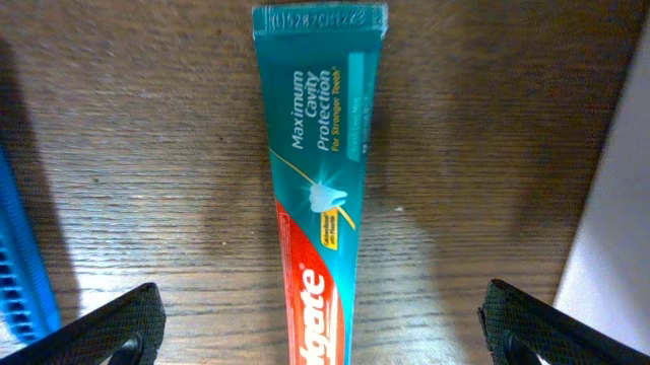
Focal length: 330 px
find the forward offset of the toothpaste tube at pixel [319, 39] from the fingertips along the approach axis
That'd be 15 millimeters.

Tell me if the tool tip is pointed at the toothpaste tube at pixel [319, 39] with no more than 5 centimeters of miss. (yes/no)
no

